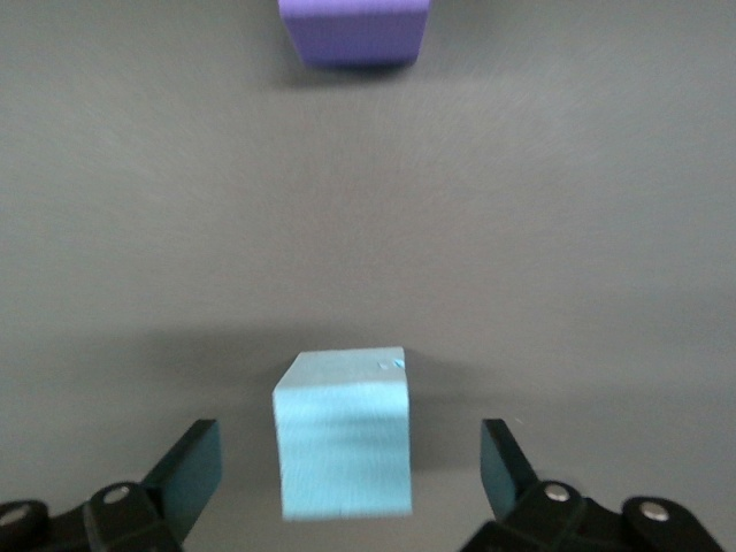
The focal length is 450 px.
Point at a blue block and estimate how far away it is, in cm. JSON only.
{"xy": [340, 401], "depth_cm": 17.8}
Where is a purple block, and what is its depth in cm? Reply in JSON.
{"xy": [334, 31], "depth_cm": 20.0}
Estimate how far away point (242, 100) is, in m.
0.240
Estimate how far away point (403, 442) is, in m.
0.180
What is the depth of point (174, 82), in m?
0.239
